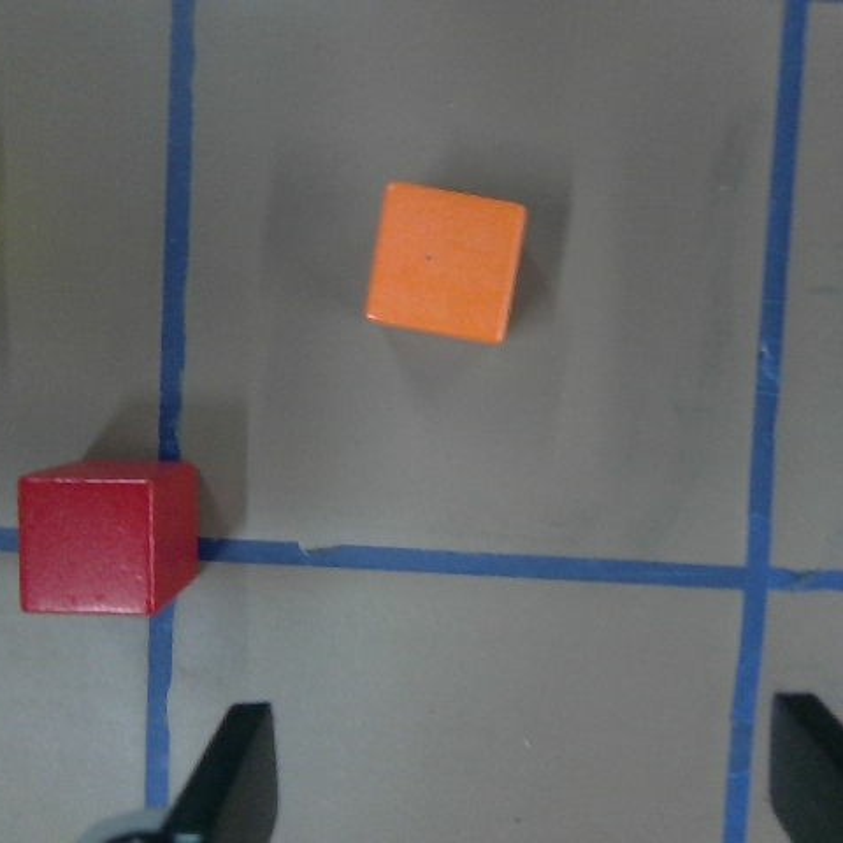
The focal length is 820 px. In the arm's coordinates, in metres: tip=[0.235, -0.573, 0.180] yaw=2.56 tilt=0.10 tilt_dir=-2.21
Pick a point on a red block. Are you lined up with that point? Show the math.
Red block: pixel (108, 527)
Where the gripper would land: (485, 555)
Gap right in the picture ≈ -0.134 m
Gap up in the picture ≈ 0.021 m
Picture right, in the arm's axes = (cos(yaw), sin(yaw)) = (cos(2.56), sin(2.56)) = (-0.836, 0.549)
Picture up, in the arm's axes = (-sin(yaw), cos(yaw)) = (-0.549, -0.836)
Move = gap right * picture right + gap up * picture up = -0.134 * (-0.836, 0.549) + 0.021 * (-0.549, -0.836) = (0.100, -0.091) m
Target = tip + move = (0.235, -0.573) + (0.100, -0.091) = (0.335, -0.664) m
Length of the move = sqrt(0.100^2 + (-0.091)^2) = 0.135 m
Lined up (within 0.02 m)? 0.135 >= 0.02, so no
